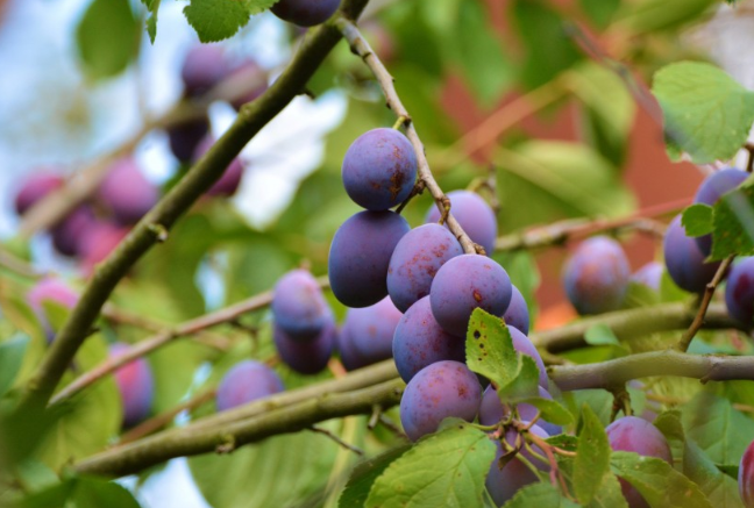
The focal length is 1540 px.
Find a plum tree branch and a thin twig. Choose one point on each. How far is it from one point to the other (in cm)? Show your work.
Plum tree branch: at (410, 128), depth: about 56.3 cm
Thin twig: at (704, 305), depth: about 56.0 cm
Gap in the image plane: about 12.5 cm
Depth gap = 56.3 - 56.0 = 0.3 cm
Distance = sqrt(gap in the image plane^2 + depth gap^2) = sqrt(12.5^2 + 0.3^2) = 12.5 cm
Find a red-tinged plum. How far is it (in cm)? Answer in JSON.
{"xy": [363, 256], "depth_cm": 55.9}
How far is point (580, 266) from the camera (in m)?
0.801
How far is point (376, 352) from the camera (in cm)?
71.9
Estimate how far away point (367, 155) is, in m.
0.548
